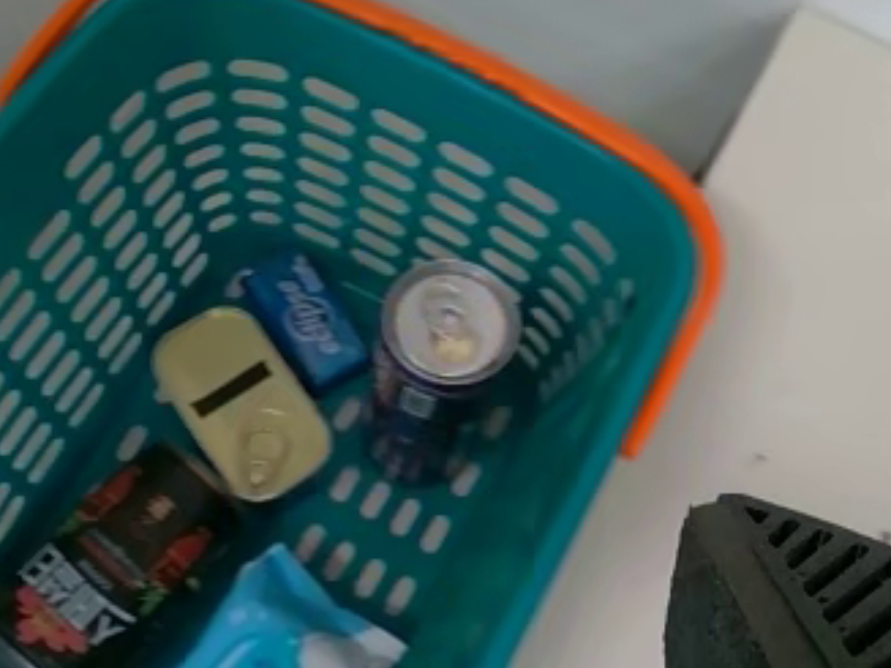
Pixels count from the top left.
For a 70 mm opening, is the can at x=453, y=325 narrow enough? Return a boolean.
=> True
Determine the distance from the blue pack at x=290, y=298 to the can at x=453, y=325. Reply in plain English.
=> roughly 163 mm
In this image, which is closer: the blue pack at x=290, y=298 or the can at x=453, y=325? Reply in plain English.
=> Pretty sure it's the can.
